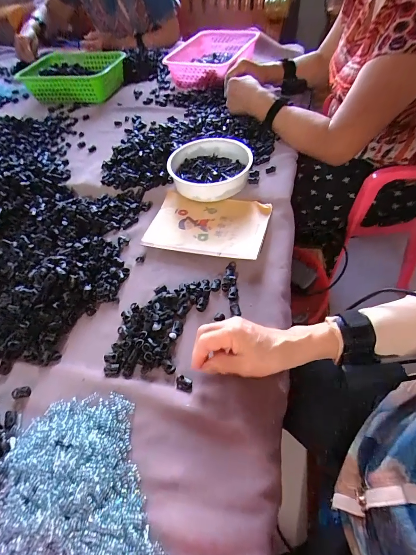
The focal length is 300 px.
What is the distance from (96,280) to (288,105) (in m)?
0.556

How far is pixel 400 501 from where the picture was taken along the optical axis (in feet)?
0.848

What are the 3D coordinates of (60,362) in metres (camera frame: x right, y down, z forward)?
(-0.204, 0.117, 0.410)

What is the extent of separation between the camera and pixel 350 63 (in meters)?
0.644

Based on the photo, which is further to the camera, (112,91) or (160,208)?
(112,91)

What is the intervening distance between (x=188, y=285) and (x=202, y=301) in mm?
36

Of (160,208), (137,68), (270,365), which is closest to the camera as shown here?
(270,365)

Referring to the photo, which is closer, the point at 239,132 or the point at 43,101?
the point at 239,132

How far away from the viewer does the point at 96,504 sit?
29.4 cm

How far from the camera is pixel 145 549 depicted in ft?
0.913

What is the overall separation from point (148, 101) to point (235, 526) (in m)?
0.993

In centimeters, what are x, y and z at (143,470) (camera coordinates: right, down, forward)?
(-7.0, 20.8, 32.1)

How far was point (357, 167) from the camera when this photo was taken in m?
0.717

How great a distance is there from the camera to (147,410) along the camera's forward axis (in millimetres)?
356

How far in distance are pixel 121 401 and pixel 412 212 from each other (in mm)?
837

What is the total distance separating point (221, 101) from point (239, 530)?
920 millimetres

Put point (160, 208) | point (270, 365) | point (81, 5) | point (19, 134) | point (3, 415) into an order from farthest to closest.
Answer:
point (81, 5) → point (19, 134) → point (160, 208) → point (3, 415) → point (270, 365)

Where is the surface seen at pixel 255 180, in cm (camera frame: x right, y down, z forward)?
(9.4, -19.3, 59.0)

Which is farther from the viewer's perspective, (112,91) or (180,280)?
(112,91)

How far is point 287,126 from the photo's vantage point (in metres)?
0.667

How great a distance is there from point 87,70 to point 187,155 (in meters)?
0.667

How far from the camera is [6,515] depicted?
0.291 m

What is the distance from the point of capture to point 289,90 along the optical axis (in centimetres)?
89.5
